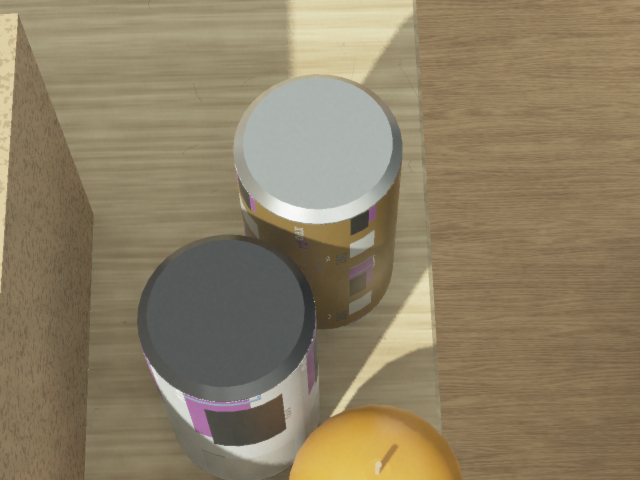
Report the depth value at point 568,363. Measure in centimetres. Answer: ~140.6cm
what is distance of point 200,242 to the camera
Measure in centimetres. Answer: ~52.2cm
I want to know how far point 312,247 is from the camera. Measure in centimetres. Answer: ~54.7cm
